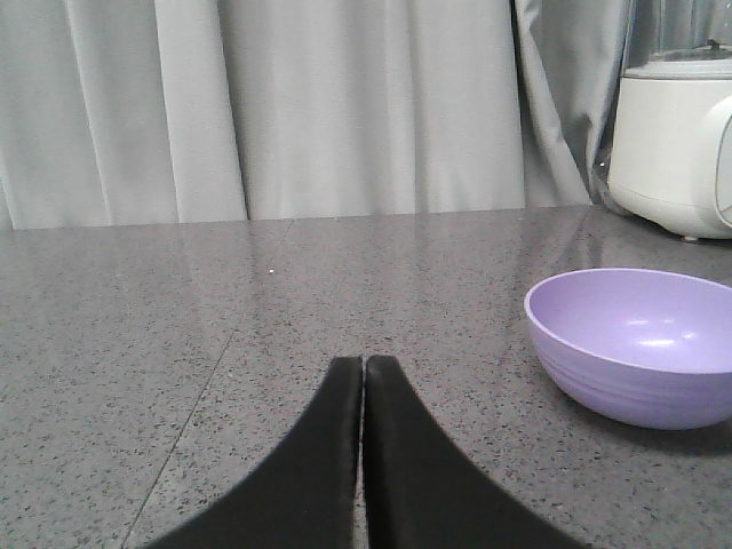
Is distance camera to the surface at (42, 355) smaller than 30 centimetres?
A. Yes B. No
B. No
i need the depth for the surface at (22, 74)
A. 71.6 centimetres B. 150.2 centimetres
A. 71.6 centimetres
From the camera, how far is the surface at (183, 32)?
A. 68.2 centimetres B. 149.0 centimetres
A. 68.2 centimetres
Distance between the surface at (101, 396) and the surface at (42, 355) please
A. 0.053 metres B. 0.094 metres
B. 0.094 metres
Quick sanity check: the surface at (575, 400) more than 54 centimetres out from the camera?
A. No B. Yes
A. No
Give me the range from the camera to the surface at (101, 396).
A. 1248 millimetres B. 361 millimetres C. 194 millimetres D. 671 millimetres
B. 361 millimetres
